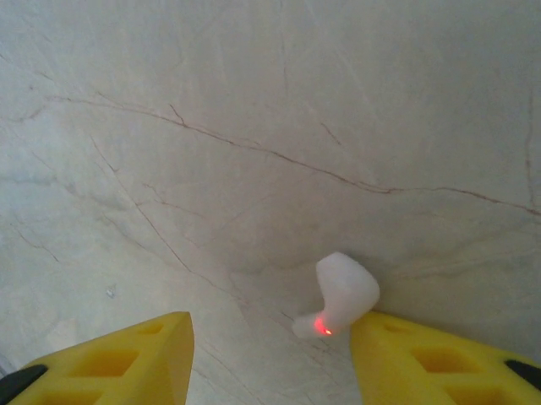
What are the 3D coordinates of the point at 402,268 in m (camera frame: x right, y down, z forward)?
(0.033, 0.016, 0.080)

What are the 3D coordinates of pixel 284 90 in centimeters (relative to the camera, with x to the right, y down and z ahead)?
(0.4, -2.7, 8.0)

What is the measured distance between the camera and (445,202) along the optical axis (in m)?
0.07

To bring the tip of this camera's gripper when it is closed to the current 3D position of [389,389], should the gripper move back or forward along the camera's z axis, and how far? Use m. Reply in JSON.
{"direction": "back", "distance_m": 0.026}

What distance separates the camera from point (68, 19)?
0.348 ft

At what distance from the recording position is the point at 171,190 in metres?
0.11

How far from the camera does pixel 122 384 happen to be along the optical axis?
0.189ft

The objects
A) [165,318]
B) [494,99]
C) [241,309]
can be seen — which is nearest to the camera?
[494,99]

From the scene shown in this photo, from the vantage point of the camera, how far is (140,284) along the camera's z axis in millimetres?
135

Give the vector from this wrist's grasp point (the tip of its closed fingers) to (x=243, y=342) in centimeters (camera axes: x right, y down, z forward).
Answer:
(-0.9, 1.4, 2.4)

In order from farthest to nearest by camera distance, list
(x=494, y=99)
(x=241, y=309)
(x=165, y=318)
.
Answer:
(x=241, y=309)
(x=165, y=318)
(x=494, y=99)

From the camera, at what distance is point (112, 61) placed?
0.10 m

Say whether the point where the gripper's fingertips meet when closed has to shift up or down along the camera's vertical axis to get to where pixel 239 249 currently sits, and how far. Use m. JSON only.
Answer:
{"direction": "up", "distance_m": 0.021}

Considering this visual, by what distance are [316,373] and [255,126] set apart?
0.258 feet

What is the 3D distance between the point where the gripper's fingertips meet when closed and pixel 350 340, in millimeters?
23

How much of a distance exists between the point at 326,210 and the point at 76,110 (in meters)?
0.10

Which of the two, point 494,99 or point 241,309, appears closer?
point 494,99

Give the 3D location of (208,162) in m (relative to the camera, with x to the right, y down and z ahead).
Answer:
(-0.017, -0.012, 0.098)

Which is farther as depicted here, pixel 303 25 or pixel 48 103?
pixel 48 103

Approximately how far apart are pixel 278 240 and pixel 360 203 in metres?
0.03

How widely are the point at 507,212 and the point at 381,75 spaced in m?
0.04

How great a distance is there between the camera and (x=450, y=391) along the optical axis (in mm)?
57

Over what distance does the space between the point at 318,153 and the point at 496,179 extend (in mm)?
37

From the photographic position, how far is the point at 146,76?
0.323 ft

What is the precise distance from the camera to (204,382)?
13.7 cm

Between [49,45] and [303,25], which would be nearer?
[303,25]

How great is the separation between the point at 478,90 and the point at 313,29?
0.04 m
